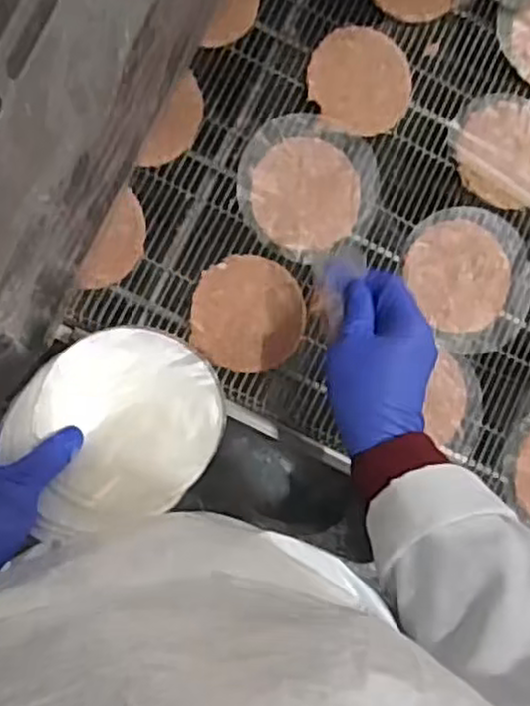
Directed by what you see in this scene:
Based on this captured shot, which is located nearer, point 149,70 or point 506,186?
point 149,70

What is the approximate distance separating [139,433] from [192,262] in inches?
6.64

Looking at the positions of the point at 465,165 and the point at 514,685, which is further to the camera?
the point at 465,165

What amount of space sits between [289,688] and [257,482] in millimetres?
842

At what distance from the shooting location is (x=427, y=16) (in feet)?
2.166

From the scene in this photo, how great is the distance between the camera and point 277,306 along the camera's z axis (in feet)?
1.971

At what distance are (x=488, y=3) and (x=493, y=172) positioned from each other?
154 millimetres

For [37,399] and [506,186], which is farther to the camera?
[506,186]

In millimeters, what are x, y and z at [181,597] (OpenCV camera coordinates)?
(-31, 91, 266)

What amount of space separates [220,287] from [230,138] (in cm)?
12.8

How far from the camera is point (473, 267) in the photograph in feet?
2.087

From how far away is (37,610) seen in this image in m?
0.253

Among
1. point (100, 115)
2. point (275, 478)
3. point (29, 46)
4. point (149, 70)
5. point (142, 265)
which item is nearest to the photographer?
point (29, 46)

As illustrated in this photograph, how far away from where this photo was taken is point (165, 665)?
0.196 m

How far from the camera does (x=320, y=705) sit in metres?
0.177

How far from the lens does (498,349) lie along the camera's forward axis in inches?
24.78

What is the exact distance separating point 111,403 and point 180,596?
24.9cm

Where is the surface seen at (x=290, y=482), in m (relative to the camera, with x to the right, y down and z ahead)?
(0.035, 0.185, 1.028)

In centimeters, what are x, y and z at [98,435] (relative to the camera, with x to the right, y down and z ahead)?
(-11.4, 5.7, 48.9)

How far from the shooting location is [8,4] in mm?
338

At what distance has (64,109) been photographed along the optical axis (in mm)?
382

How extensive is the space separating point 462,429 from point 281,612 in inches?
15.70

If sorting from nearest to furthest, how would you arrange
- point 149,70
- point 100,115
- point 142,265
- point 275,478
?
point 100,115, point 149,70, point 142,265, point 275,478
